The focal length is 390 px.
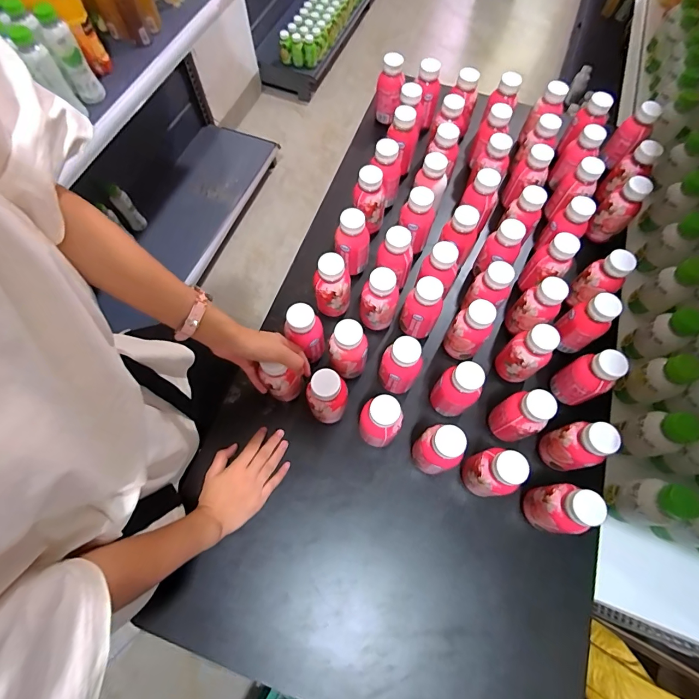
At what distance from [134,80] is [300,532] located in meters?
1.242

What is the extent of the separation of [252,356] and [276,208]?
4.682 feet

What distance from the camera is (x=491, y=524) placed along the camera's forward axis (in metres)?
0.577

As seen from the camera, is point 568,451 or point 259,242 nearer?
point 568,451

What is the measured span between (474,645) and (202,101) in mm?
2040

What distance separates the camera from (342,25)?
206.5cm

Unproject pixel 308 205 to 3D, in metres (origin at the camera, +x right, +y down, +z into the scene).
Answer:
(-0.183, -0.650, 1.744)

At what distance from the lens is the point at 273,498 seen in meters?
0.576

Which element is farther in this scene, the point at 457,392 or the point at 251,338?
the point at 457,392

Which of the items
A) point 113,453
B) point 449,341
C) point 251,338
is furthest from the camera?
point 449,341

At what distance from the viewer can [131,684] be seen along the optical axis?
1.116 meters

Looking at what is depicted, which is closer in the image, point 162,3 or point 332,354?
point 332,354

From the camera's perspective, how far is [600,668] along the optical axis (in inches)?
31.20

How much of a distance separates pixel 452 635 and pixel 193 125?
2061 millimetres

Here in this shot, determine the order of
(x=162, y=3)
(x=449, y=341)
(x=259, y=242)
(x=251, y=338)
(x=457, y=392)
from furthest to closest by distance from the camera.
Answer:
(x=259, y=242), (x=162, y=3), (x=449, y=341), (x=457, y=392), (x=251, y=338)

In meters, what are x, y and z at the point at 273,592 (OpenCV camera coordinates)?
(-0.103, 0.333, 0.530)

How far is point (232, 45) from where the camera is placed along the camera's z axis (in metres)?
1.659

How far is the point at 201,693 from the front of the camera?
1.140 m

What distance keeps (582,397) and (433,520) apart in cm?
29.2

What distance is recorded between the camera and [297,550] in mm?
552

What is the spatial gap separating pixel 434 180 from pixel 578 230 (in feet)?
0.843

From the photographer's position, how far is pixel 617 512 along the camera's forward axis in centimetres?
57.1

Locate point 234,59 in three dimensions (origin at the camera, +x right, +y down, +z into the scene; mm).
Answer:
(-502, -1259, 1683)
